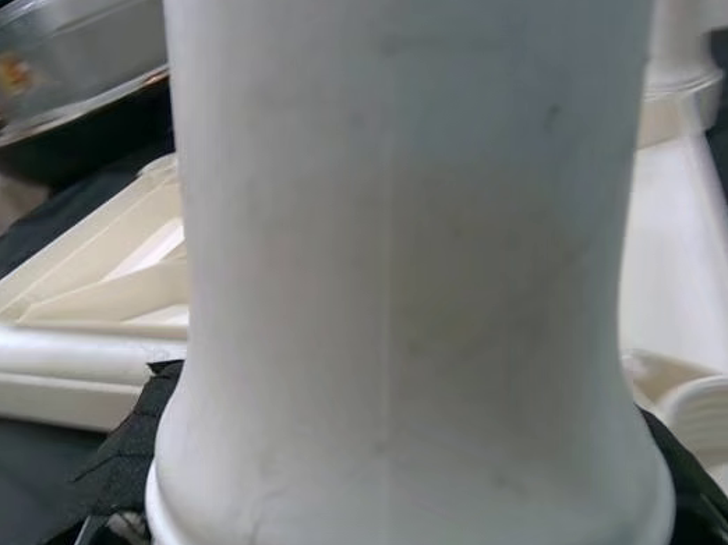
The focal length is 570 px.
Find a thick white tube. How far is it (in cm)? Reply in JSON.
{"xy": [406, 449], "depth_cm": 5.9}
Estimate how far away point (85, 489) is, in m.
0.067
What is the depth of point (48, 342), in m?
0.344
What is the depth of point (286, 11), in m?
0.051
